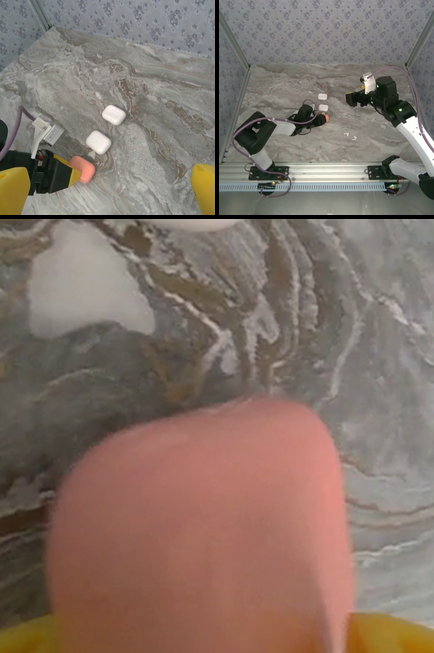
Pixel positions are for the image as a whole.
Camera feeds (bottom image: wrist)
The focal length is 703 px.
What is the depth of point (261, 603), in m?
0.083
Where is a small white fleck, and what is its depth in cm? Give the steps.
Location: (90, 286)
Edges: (88, 222), (91, 324)
Size in the image = √((91 − 88)² + (324 − 222)²) = 102 px
True size ≈ 1.6 cm
Depth = focal length × true size / size in the image = 703 × 1.6 / 102 = 11.0 cm
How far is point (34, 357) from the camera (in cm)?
10.0
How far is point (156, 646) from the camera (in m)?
0.075
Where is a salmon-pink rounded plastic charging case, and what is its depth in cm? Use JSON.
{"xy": [199, 550], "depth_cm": 7.9}
